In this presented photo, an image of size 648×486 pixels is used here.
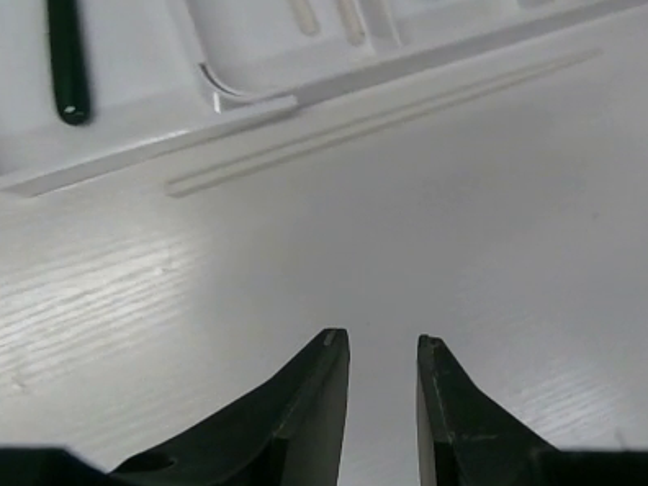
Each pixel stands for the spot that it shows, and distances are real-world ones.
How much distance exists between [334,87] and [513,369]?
6.54 inches

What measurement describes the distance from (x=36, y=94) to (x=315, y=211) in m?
0.127

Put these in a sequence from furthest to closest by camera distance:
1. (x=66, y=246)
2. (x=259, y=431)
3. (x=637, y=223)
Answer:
1. (x=637, y=223)
2. (x=66, y=246)
3. (x=259, y=431)

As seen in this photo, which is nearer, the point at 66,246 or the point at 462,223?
the point at 66,246

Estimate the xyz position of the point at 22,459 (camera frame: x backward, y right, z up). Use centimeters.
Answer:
(-3.7, -1.7, -1.2)

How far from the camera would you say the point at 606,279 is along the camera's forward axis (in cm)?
33.1

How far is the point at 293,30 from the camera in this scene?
0.987 ft

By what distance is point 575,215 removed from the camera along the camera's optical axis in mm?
328

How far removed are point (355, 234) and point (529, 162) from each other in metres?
0.099

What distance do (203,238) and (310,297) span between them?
5.5 centimetres

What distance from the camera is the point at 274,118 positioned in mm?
305

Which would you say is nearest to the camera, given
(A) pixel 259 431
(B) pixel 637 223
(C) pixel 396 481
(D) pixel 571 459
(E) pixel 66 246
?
(D) pixel 571 459

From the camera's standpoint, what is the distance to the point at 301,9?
29.9 centimetres

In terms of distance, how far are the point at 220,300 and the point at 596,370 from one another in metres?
0.200

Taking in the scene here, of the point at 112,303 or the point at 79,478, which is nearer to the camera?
the point at 79,478

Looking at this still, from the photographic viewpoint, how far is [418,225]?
315mm

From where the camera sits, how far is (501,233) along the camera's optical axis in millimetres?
322

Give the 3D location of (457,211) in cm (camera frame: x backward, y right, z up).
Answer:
(-31.8, 6.7, 1.5)

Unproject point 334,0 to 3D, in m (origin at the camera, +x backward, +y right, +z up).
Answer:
(-0.303, 0.006, 0.112)

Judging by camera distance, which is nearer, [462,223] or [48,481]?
[48,481]

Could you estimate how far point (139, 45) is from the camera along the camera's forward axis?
295mm

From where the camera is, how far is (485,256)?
320 mm

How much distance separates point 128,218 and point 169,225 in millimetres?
17
